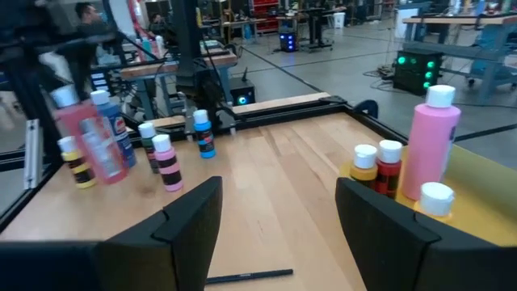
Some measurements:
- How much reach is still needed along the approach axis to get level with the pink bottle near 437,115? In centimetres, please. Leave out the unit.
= 21.6
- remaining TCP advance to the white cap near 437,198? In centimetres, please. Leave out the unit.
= 11.7
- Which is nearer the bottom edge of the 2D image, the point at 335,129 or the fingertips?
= the fingertips
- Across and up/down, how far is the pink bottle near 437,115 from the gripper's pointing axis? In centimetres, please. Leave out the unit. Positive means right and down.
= (+21.0, +2.5)
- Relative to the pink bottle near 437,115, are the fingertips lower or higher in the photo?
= lower
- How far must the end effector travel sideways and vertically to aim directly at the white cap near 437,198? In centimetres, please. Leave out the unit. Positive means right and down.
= (+16.0, +8.0)
